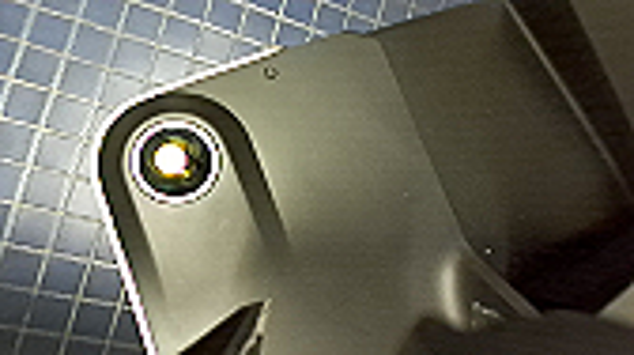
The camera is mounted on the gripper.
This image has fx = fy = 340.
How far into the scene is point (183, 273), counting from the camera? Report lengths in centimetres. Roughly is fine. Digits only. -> 21
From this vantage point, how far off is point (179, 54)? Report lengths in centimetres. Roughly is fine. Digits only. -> 50
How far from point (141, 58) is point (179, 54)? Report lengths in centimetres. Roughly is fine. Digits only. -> 5
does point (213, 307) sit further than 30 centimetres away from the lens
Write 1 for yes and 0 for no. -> 0
